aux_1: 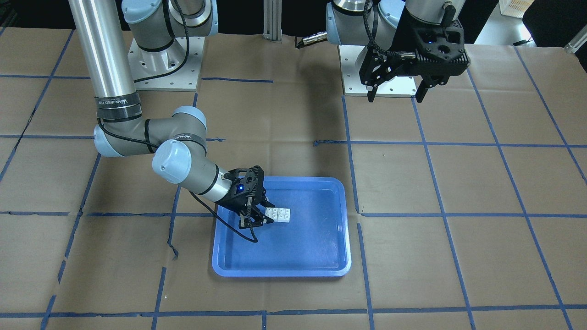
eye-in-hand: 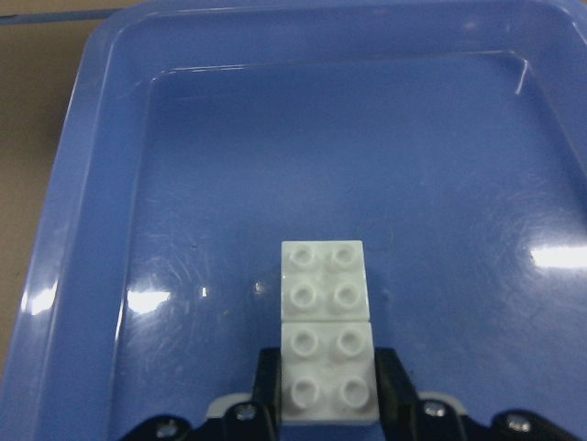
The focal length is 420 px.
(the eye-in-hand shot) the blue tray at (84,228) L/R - Left.
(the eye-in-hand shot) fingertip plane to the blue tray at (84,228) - 1.2 cm.
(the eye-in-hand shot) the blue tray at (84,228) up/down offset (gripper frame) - 5.5 cm up.
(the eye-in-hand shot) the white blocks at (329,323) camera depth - 14.9 cm.
